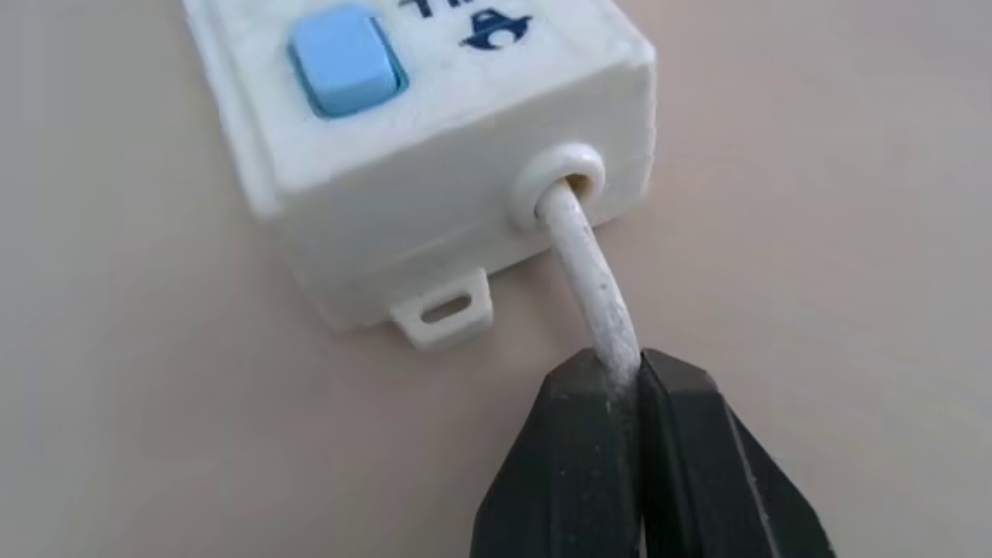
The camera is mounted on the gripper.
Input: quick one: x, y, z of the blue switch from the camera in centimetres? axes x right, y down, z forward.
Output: (-2.8, -3.6, 9.6)
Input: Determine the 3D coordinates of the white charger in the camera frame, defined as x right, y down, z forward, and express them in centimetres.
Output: (-1.9, -3.8, 10.0)
